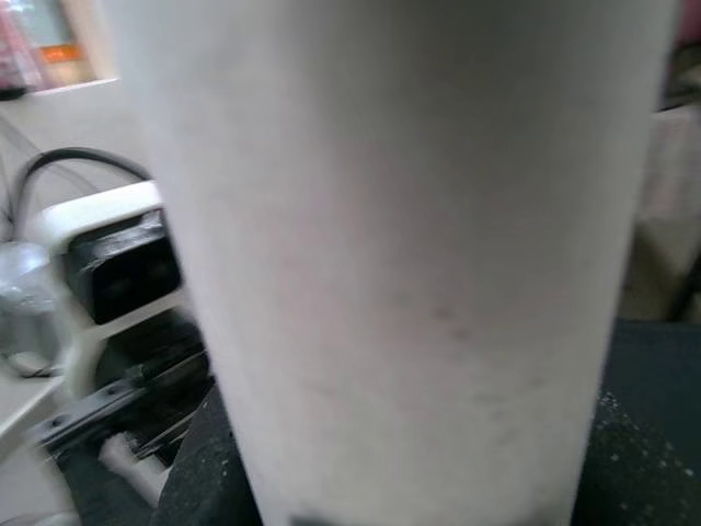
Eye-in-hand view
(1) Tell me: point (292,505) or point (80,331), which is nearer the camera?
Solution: Point (292,505).
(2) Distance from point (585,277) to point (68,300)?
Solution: About 0.170 meters.
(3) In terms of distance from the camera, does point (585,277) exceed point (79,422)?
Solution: No.
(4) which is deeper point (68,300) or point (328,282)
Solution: Point (68,300).
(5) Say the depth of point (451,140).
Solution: About 0.039 meters.
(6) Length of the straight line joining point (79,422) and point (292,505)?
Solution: About 0.138 meters.
